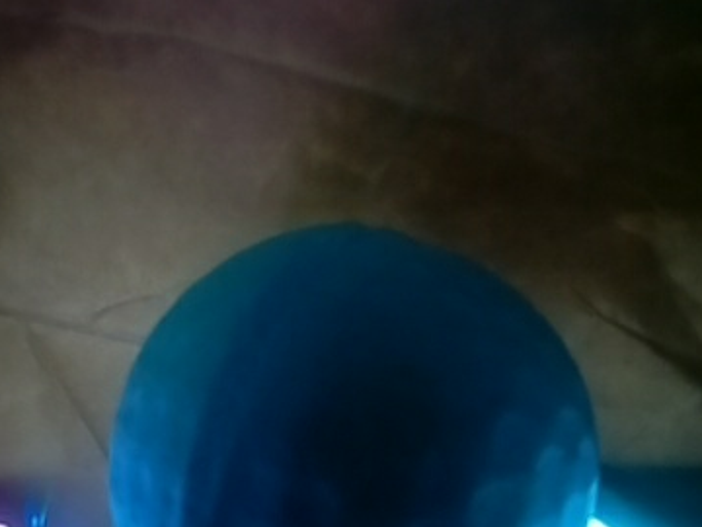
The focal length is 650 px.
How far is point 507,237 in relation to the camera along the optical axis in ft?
0.25

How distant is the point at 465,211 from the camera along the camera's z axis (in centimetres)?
7.6

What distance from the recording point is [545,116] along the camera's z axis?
0.250 feet

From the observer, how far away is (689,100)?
7.7 centimetres

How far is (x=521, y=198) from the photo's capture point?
0.08 metres
